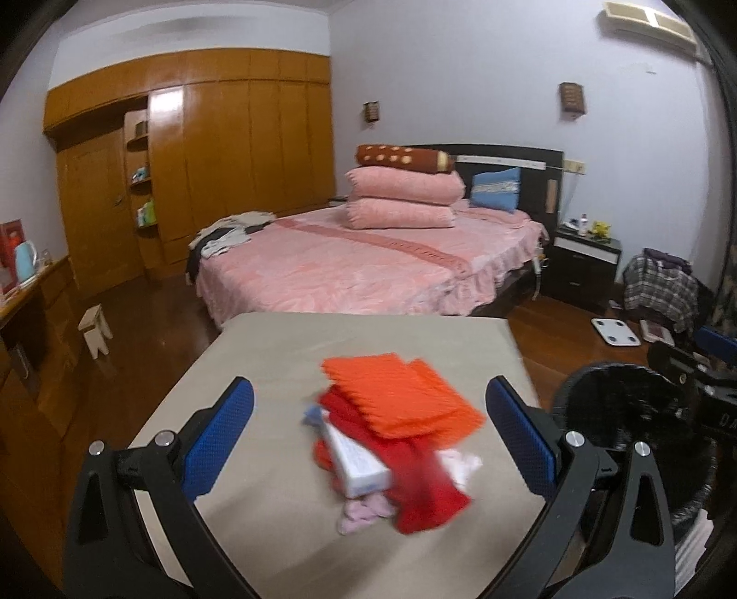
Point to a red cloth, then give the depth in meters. x=424, y=484, 0.2 meters
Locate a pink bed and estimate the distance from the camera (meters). x=350, y=267, 1.0 meters
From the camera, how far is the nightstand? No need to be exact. Around 1.4 meters.
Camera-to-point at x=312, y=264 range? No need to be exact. Around 1.0 meters.
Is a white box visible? Yes.
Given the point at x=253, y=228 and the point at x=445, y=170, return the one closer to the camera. The point at x=445, y=170.
